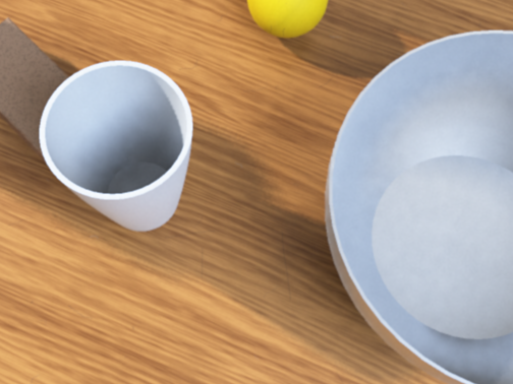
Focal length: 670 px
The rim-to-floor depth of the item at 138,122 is 7 centimeters.
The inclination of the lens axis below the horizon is 71 deg.
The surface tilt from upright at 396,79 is 7 deg.
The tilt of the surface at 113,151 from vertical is 9 deg.
